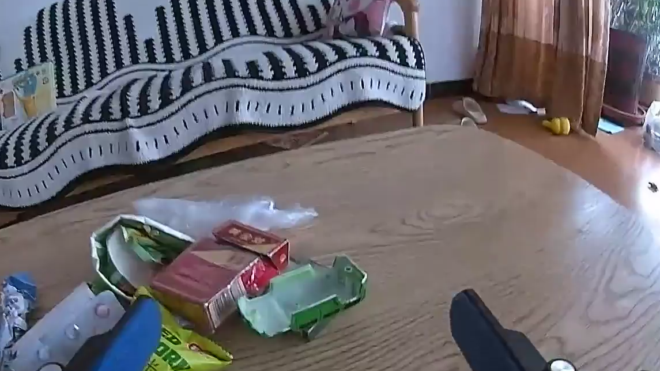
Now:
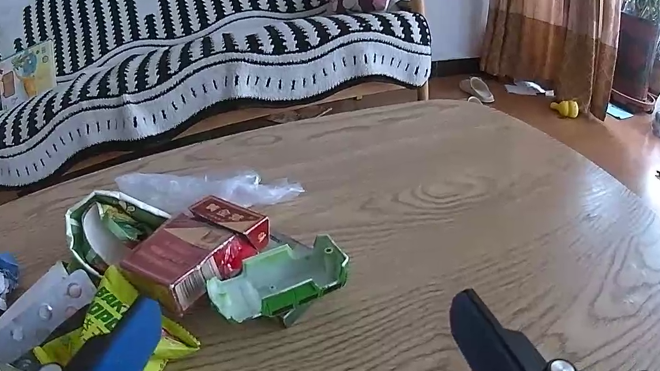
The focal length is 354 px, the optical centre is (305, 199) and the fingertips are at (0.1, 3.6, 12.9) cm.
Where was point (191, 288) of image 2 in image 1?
[222, 307]
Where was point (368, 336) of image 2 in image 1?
[386, 345]
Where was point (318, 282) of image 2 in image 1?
[341, 297]
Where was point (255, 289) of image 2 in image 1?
[280, 306]
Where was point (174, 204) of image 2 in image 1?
[195, 228]
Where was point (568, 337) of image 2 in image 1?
[566, 340]
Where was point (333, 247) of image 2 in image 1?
[352, 266]
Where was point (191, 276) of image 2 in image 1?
[222, 296]
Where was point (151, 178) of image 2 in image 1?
[169, 203]
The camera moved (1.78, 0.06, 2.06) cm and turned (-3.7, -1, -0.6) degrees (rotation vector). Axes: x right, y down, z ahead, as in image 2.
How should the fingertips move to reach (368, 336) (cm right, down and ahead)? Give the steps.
In image 1: (386, 345)
Lens distortion: too large to triangulate
Depth ≈ 19.6 cm
Right of the camera ≈ 3.7 cm
Down from the camera ≈ 8.1 cm
Offset = (right, down, depth) - fingertips = (3.7, 8.1, 19.6) - (0.1, 3.6, 12.9) = (3.6, 4.5, 6.7) cm
If I closed now, would that point be between the fingertips? no
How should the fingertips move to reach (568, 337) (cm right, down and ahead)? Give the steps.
In image 1: (566, 340)
Lens distortion: too large to triangulate
Depth ≈ 16.3 cm
Right of the camera ≈ 16.4 cm
Down from the camera ≈ 8.6 cm
Offset = (right, down, depth) - fingertips = (16.4, 8.6, 16.3) - (0.1, 3.6, 12.9) = (16.3, 5.0, 3.4) cm
If I closed now, would that point be between the fingertips? no
